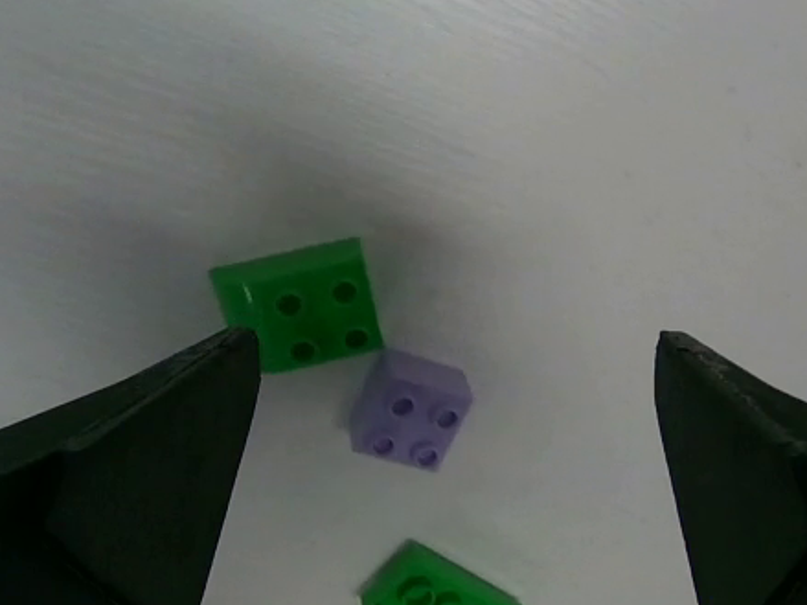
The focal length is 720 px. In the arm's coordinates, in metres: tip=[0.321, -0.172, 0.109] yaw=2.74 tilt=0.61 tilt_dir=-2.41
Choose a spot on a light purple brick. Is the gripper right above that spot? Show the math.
Light purple brick: pixel (409, 414)
Going straight down, the gripper lands at: (384, 226)
Error right in the image ≈ 0.003 m
Error up in the image ≈ -0.058 m
Image right, in the arm's axes = (cos(yaw), sin(yaw)) = (cos(2.74), sin(2.74)) = (-0.920, 0.391)
Image up, in the arm's axes = (-sin(yaw), cos(yaw)) = (-0.391, -0.920)
Move = error right · image right + error up · image up = 0.003 · (-0.920, 0.391) + (-0.058) · (-0.391, -0.920) = (0.020, 0.055) m
New position = tip + move = (0.321, -0.172) + (0.020, 0.055) = (0.341, -0.117) m
Distance to move = √(0.020² + 0.055²) = 0.059 m
Lined up (within 0.02 m)? 0.059 ≥ 0.02, so no
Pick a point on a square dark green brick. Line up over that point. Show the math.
Square dark green brick: pixel (306, 302)
Going straight down, the gripper lands at: (384, 226)
Error right in the image ≈ -0.026 m
Error up in the image ≈ -0.015 m
Image right, in the arm's axes = (cos(yaw), sin(yaw)) = (cos(2.74), sin(2.74)) = (-0.920, 0.391)
Image up, in the arm's axes = (-sin(yaw), cos(yaw)) = (-0.391, -0.920)
Move = error right · image right + error up · image up = -0.026 · (-0.920, 0.391) + (-0.015) · (-0.391, -0.920) = (0.030, 0.004) m
New position = tip + move = (0.321, -0.172) + (0.030, 0.004) = (0.351, -0.168) m
Distance to move = √(0.030² + 0.004²) = 0.030 m
Lined up already (within 0.02 m)? 0.030 ≥ 0.02, so no
